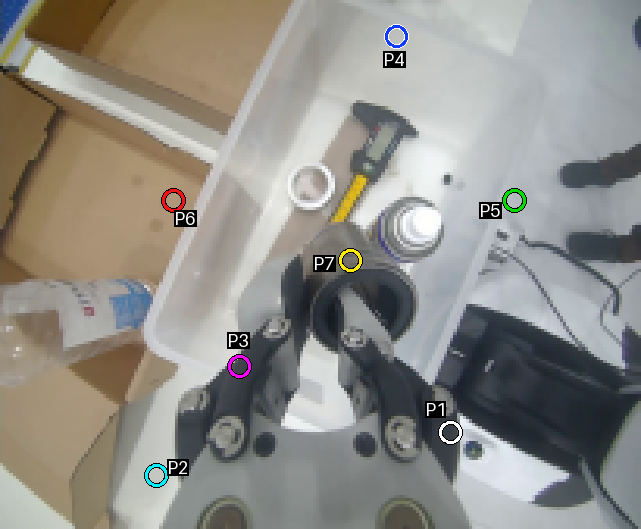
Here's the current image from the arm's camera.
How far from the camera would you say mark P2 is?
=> 26.0 centimeters.
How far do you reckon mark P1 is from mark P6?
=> 30.8 centimeters.
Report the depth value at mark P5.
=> 92.0 centimeters.
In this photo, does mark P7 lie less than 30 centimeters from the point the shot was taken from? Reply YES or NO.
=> YES.
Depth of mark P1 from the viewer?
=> 6.5 centimeters.
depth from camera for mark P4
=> 17.6 centimeters.
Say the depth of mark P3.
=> 8.1 centimeters.
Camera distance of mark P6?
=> 26.3 centimeters.
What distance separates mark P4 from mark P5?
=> 104.8 centimeters.
